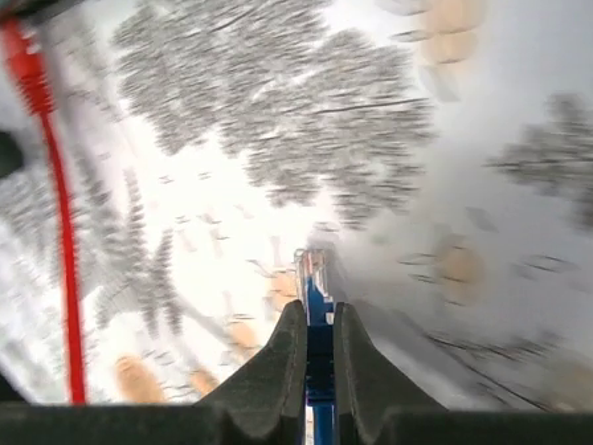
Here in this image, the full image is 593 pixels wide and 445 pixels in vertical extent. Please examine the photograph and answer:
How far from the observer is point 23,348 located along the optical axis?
0.349 metres

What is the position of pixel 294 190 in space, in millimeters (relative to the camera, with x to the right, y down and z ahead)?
(0, -10, 156)

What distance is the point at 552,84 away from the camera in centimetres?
10.4

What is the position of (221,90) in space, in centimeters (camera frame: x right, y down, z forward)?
(-2.3, -4.0, 16.2)

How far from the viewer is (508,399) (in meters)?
0.132

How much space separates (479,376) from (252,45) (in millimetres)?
111

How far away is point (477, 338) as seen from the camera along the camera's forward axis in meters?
0.132

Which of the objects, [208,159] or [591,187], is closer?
[591,187]

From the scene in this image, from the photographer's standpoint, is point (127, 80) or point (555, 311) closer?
point (555, 311)

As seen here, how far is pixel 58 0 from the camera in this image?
0.196 m

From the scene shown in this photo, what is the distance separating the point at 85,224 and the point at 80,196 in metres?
0.013

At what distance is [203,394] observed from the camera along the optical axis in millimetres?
226

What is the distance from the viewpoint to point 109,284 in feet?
0.805

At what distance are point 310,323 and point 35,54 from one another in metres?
0.152

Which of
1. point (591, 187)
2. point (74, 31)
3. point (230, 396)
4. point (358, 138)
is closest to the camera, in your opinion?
point (230, 396)

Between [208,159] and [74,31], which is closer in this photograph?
[208,159]

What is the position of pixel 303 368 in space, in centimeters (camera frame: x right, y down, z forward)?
(0.1, 2.8, 9.9)

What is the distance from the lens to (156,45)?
0.174 m

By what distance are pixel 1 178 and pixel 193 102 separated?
6.8cm

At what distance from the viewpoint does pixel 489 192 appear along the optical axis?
119mm

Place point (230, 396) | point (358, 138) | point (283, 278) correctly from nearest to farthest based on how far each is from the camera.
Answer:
1. point (230, 396)
2. point (358, 138)
3. point (283, 278)

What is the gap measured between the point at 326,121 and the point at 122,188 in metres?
0.107
